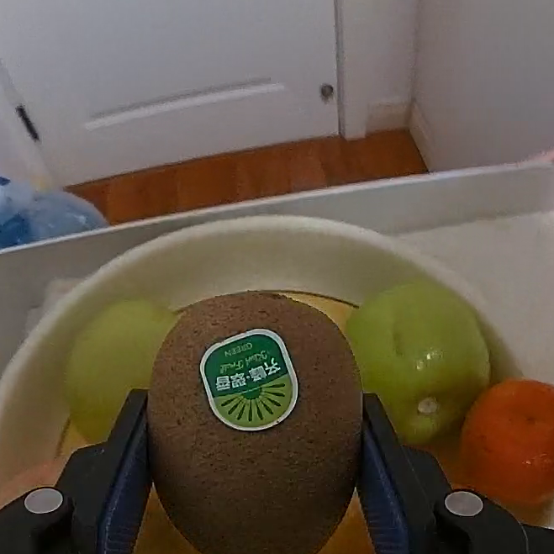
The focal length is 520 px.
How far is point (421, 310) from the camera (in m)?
0.149
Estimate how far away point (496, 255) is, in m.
0.213
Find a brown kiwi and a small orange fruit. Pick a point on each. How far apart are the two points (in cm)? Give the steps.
Brown kiwi: pixel (256, 499), depth ≈ 8.2 cm
Small orange fruit: pixel (522, 439), depth ≈ 12.0 cm
Gap across the image ≈ 7.1 cm
Depth gap = 12.0 - 8.2 = 3.8 cm
Distance = sqrt(gap across the image^2 + depth gap^2) = sqrt(7.1^2 + 3.8^2) = 8.1 cm
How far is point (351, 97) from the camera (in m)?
1.200
